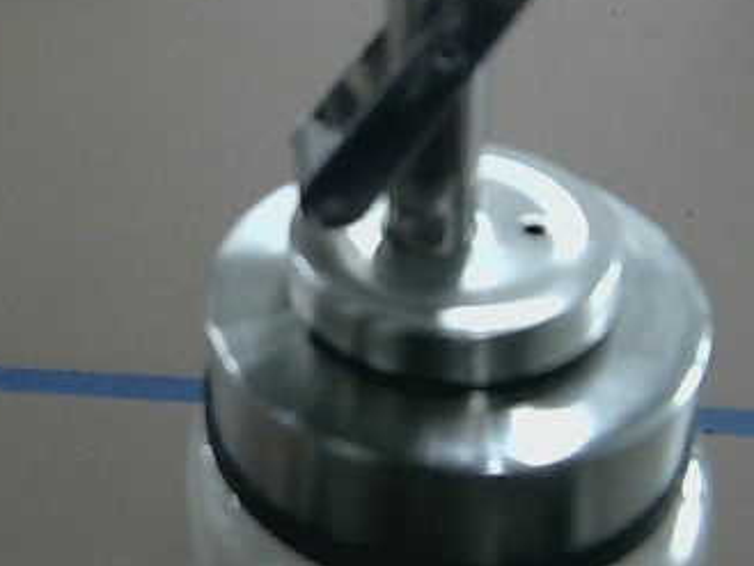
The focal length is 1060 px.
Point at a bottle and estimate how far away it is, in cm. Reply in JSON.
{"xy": [450, 477], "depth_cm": 9.2}
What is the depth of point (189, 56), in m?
0.496
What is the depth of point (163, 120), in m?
0.451
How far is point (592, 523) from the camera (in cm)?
9.6
